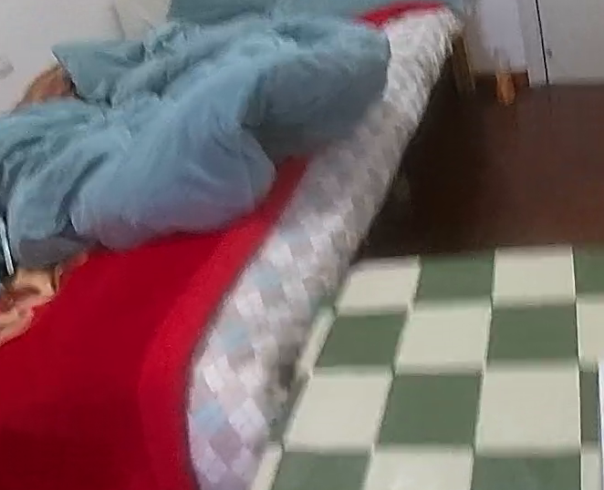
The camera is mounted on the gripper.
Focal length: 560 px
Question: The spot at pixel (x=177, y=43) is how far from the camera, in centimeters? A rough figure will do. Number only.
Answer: 148

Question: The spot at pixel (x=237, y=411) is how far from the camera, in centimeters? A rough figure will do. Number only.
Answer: 48

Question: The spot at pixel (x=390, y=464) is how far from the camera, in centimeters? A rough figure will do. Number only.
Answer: 37

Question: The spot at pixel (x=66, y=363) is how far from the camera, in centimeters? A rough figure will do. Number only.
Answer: 58

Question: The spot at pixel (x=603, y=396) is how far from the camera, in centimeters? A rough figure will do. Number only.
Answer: 27

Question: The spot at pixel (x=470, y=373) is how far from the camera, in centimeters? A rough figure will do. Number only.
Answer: 42

